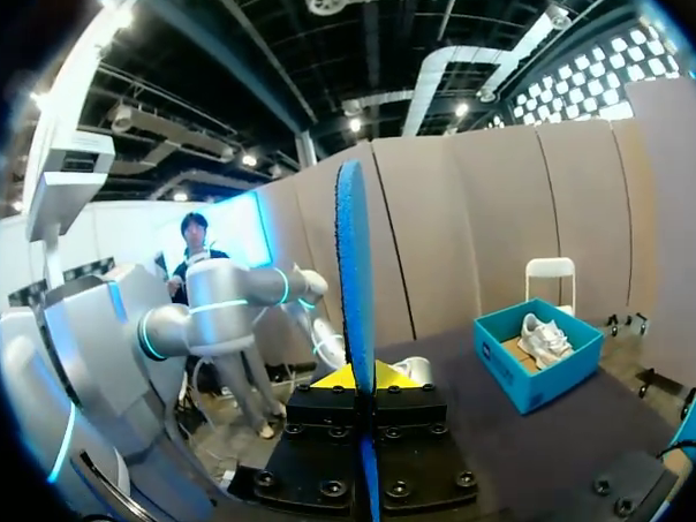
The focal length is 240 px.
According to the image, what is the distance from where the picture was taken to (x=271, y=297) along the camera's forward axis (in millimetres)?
566

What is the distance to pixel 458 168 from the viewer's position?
171.3 cm

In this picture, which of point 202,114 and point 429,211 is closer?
point 429,211

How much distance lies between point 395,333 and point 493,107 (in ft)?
18.013

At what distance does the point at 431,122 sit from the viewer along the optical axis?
502.0 cm

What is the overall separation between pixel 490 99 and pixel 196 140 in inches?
247.20

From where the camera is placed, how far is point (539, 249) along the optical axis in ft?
5.084

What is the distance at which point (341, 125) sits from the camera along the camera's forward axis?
16.026 feet

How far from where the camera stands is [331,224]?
195.7 cm

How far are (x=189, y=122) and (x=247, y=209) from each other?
331.4 cm

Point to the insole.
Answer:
[352,289]

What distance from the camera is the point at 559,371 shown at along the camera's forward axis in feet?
1.242

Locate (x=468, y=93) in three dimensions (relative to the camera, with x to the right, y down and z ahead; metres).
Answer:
(2.651, -3.925, 4.106)

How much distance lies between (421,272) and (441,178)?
0.761 metres

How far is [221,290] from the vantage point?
405 millimetres

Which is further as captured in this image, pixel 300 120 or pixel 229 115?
pixel 300 120

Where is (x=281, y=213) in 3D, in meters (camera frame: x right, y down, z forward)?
(-0.591, -0.421, 2.076)
